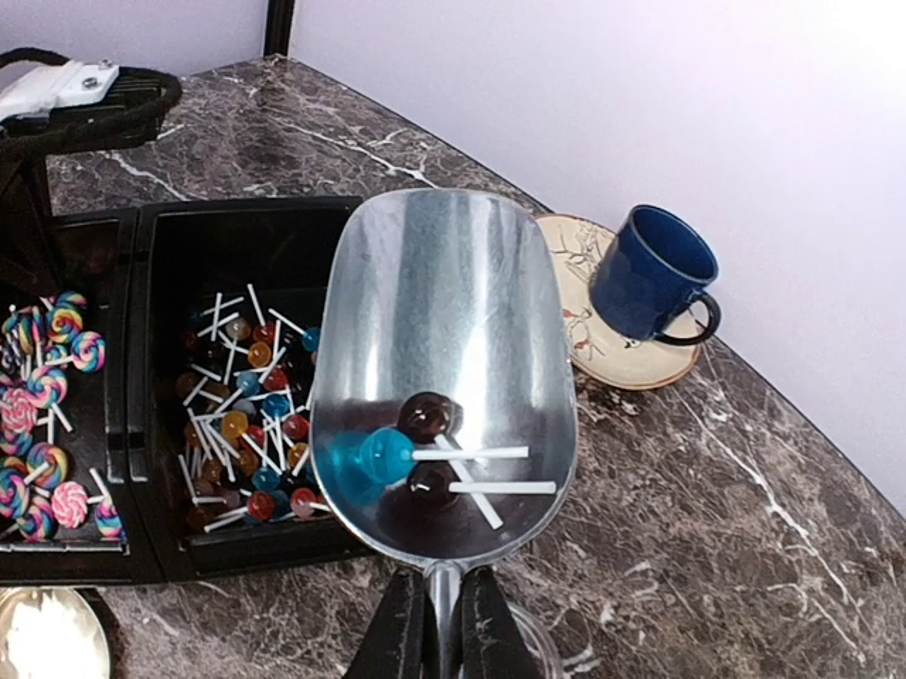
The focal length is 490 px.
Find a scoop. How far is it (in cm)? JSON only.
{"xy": [445, 310], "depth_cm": 13.4}
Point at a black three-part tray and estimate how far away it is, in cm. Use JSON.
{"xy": [146, 262], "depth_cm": 19.9}
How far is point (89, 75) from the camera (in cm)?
14.7
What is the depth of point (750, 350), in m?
0.46
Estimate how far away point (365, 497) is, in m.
0.10
